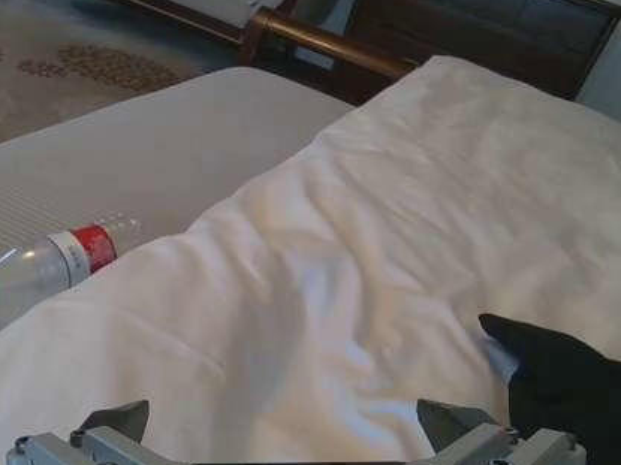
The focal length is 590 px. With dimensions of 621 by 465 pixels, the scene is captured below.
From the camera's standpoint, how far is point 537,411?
1.213 feet

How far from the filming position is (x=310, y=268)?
1.422ft

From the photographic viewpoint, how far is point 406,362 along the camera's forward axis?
385 millimetres

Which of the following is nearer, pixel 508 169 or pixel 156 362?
pixel 156 362

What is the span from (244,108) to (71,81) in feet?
4.325

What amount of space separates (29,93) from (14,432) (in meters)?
2.111

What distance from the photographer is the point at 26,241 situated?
0.639m

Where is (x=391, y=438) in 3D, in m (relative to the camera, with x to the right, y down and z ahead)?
(0.044, 0.114, 0.325)

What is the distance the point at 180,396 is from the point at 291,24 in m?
1.537

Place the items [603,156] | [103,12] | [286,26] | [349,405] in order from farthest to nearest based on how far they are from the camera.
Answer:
[103,12], [286,26], [603,156], [349,405]

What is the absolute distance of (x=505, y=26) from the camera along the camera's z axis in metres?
2.785

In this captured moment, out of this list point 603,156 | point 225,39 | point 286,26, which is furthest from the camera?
point 225,39

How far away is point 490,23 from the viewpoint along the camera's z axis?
2.795 m

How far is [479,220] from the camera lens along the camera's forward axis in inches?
24.65

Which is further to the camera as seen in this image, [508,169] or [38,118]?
[38,118]

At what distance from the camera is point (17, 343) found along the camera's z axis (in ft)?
0.887

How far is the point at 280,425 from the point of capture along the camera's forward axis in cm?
31.5

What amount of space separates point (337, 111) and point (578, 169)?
2.255ft

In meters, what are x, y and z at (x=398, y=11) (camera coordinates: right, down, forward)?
(0.398, -1.021, 2.875)

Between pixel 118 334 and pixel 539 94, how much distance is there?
1.344 metres

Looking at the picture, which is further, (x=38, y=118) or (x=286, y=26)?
(x=38, y=118)

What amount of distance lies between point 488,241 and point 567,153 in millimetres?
503

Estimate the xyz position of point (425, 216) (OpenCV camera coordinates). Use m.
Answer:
(0.110, -0.015, 0.591)
